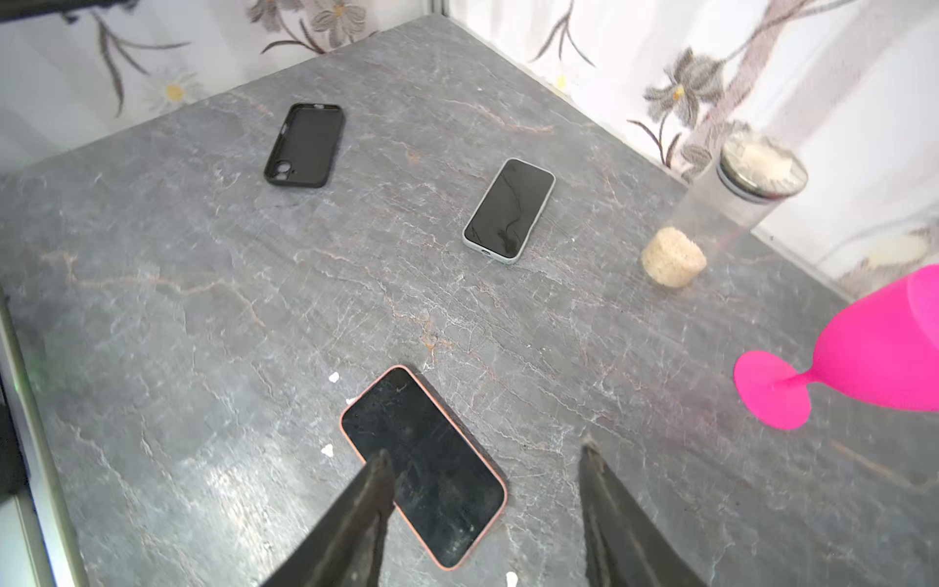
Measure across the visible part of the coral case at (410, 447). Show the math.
Actual span ≈ 15.0 cm
Edges: (364, 392), (483, 534)
Span in the image = √((483 - 364)² + (534 - 392)²) = 185 px
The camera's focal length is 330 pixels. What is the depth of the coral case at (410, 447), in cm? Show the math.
Distance = focal length × actual span / span in the image = 330 × 15.0 / 185 = 26.8 cm
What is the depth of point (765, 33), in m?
0.372
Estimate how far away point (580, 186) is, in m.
0.461
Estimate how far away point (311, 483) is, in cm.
28.1
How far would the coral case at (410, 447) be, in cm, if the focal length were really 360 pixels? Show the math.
Distance = focal length × actual span / span in the image = 360 × 15.0 / 185 = 29.2 cm
